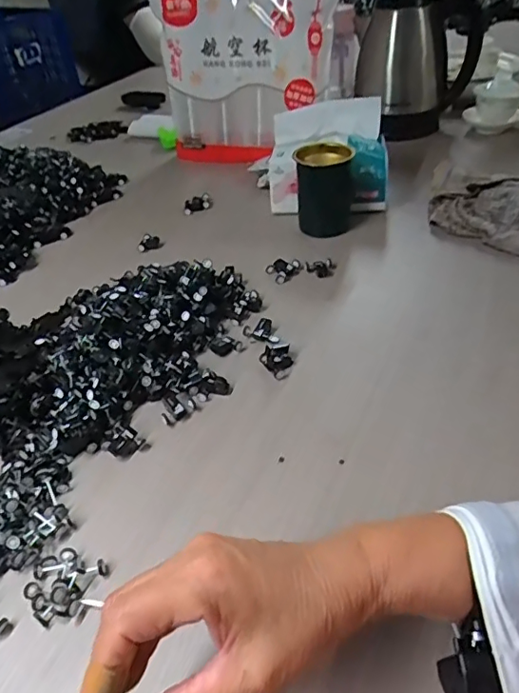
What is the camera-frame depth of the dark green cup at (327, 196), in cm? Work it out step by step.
Edge pixels: (323, 141), (323, 238)
Real span across the line of sight ≈ 12.6 cm
Span in the image = 238 - 141 = 97 px
Focal length ≈ 530 px
Distance from the camera = focal length * real span / span in the image = 530 * 12.6 / 97 = 68.8 cm
